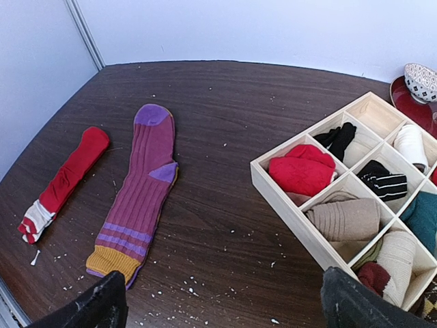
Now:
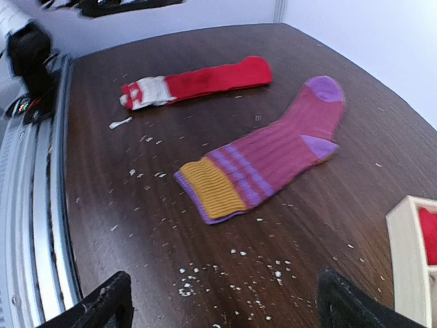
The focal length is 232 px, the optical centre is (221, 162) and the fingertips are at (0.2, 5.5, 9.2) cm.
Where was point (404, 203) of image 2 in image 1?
[251, 169]
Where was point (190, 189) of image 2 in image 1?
[101, 274]
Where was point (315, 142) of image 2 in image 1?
[160, 172]
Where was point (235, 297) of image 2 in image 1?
[175, 324]
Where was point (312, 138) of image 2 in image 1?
[157, 170]
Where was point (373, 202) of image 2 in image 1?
[234, 181]
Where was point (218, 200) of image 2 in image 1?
[120, 270]
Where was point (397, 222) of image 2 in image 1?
[259, 184]
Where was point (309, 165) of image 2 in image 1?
[165, 194]
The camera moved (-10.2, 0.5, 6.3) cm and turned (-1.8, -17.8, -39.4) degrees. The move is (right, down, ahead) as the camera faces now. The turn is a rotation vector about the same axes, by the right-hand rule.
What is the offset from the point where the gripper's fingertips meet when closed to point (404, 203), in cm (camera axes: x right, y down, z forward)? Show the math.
Same point in image 1: (251, 169)
Lens distortion: too large to triangulate
Estimated depth ≈ 20.8 cm
Right of the camera ≈ 21.2 cm
Down from the camera ≈ 4.8 cm
Offset = (right, down, depth) − fingertips = (21.2, 4.8, 20.8) − (0.2, 5.5, 9.2) = (21.0, -0.7, 11.6) cm
Is that point where the fingertips would close? no
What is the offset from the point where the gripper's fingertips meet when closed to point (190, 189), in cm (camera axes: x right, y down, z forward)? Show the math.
Same point in image 1: (101, 274)
Lens distortion: too large to triangulate
Estimated depth ≈ 24.8 cm
Right of the camera = (x − centre x) × depth / focal length = (190 − 221) × 24.8 / 232 = -3.3 cm
Down from the camera = (y − centre y) × depth / focal length = (189 − 162) × 24.8 / 232 = 2.9 cm
Offset = (right, down, depth) − fingertips = (-3.3, 2.9, 24.8) − (0.2, 5.5, 9.2) = (-3.5, -2.6, 15.6) cm
Is that point where the fingertips would close? no
